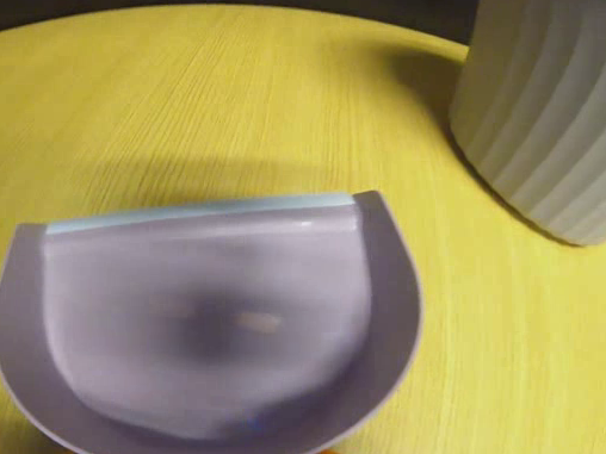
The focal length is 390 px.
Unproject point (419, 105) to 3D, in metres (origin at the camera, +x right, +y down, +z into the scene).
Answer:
(0.100, -0.113, 0.287)

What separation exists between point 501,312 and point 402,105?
0.186 meters

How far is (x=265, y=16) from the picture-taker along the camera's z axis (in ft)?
1.257

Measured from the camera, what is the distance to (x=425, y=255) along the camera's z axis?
0.625 feet

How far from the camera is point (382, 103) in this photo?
27.9cm

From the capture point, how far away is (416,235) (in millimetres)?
198

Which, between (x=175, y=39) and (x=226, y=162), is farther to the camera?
(x=175, y=39)

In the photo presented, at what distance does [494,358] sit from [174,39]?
0.382 metres

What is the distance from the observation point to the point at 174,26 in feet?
1.136

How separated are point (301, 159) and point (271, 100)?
7.1 centimetres

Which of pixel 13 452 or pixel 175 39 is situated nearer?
pixel 13 452

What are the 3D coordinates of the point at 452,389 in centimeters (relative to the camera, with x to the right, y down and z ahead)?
(7.2, 7.5, 14.8)

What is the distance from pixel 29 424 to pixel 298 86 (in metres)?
0.297

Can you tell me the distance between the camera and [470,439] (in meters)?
0.134

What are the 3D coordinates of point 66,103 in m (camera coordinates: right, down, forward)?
(-0.172, -0.121, 0.244)

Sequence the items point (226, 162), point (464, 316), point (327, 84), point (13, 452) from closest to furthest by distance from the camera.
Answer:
point (13, 452) → point (464, 316) → point (226, 162) → point (327, 84)

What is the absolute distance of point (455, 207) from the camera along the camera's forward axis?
0.713 feet

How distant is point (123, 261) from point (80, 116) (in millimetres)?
163

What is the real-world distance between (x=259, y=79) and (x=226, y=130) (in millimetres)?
81

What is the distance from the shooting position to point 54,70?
0.279m

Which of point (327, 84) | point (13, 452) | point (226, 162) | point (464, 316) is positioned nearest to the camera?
point (13, 452)

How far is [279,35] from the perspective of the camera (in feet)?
1.137

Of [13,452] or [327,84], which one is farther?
[327,84]
